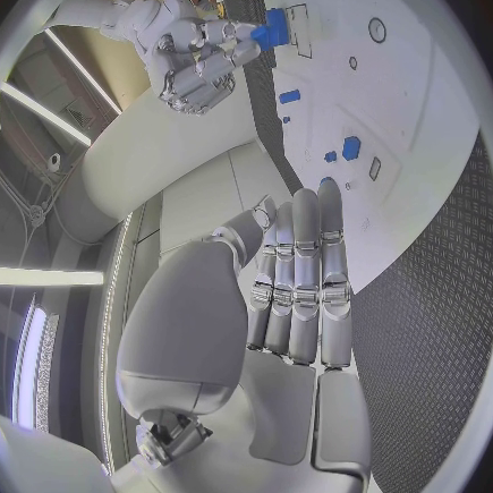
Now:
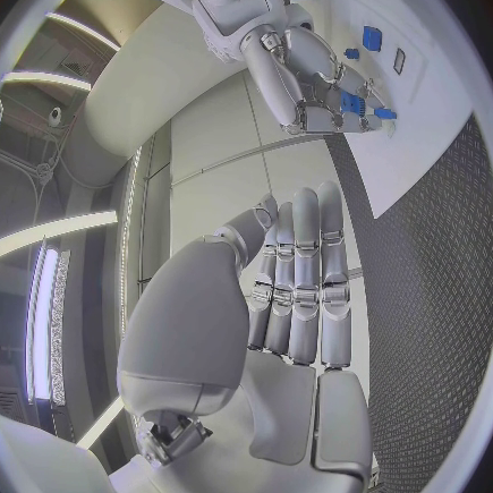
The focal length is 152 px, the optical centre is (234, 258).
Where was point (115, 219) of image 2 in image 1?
[100, 280]
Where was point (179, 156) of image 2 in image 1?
[168, 226]
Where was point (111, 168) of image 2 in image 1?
[102, 227]
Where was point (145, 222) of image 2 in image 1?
[131, 287]
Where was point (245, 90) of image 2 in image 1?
[230, 167]
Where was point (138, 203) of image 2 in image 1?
[125, 267]
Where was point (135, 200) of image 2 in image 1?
[122, 262]
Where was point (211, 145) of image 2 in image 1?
[199, 218]
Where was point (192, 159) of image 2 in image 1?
[180, 230]
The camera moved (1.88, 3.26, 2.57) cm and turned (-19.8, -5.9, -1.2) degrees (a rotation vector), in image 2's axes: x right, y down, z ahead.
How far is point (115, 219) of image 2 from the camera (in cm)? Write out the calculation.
Same point in image 1: (100, 280)
Lens distortion: too large to triangulate
Depth ≈ 111.0 cm
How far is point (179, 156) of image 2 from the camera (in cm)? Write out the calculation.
Same point in image 1: (168, 226)
Lens distortion: too large to triangulate
Depth ≈ 121.7 cm
